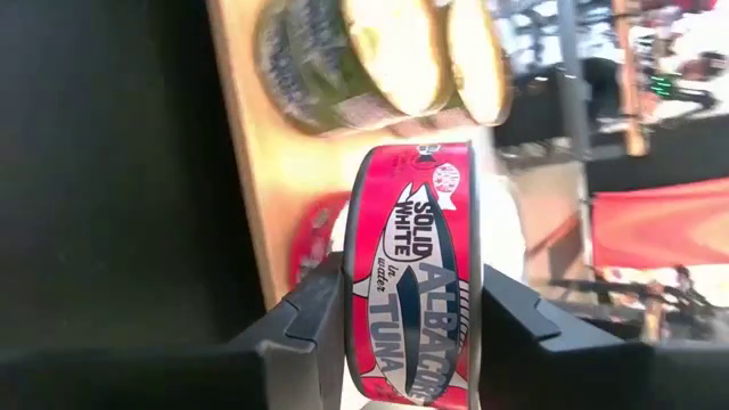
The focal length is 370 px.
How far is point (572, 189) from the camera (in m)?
4.080
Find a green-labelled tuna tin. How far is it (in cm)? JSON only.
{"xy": [340, 43], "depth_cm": 14.8}
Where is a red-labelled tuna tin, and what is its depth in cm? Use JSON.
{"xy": [411, 243], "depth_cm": 8.5}
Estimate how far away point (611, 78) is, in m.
2.536
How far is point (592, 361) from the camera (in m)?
0.048
